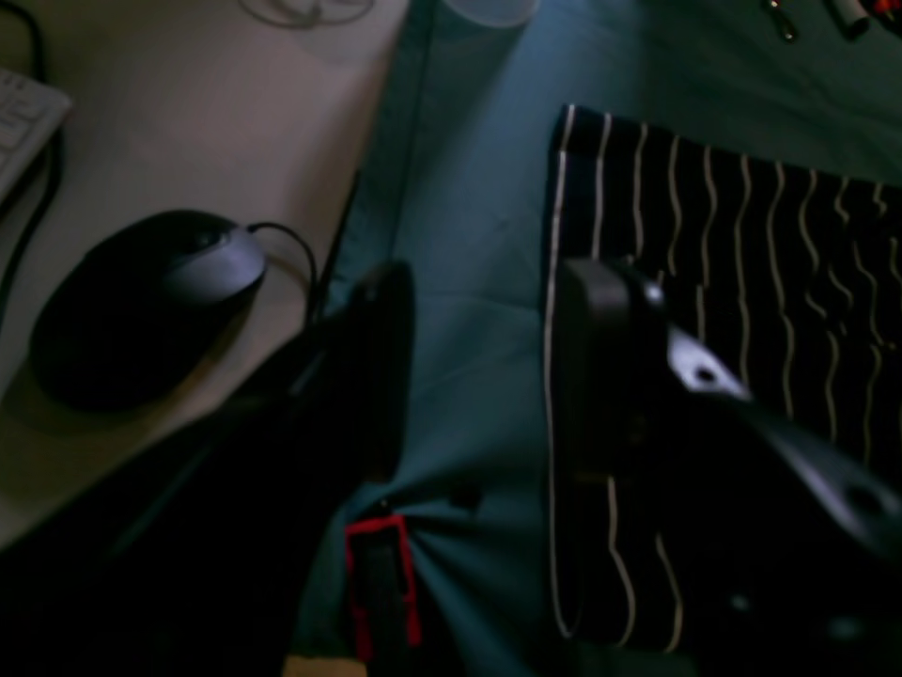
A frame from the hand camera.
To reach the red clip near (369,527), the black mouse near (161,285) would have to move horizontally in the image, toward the right.
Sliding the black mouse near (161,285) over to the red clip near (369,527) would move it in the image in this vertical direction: down.
